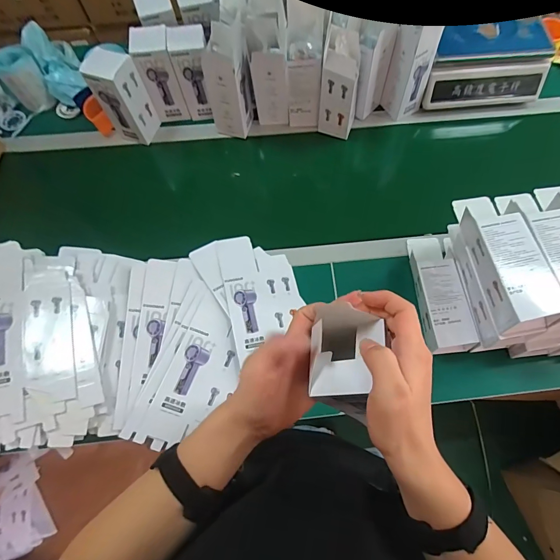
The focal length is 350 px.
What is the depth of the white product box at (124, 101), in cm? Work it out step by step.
Edge pixels: (94, 47), (150, 143)
Real size ~ 23.4 cm
Size in the image = sqrt((150 - 94)**2 + (143 - 47)**2) = 111 px
Distance = focal length * real size / size in the image = 350 * 23.4 / 111 = 73.8 cm
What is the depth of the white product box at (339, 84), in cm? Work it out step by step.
Edge pixels: (345, 16), (334, 137)
Real size ~ 26.0 cm
Size in the image = sqrt((345 - 334)**2 + (137 - 16)**2) = 121 px
Distance = focal length * real size / size in the image = 350 * 26.0 / 121 = 75.2 cm
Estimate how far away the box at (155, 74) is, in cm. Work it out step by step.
Edge pixels: (143, 26), (170, 122)
Real size ~ 21.6 cm
Size in the image = sqrt((170 - 143)**2 + (122 - 26)**2) = 100 px
Distance = focal length * real size / size in the image = 350 * 21.6 / 100 = 75.6 cm
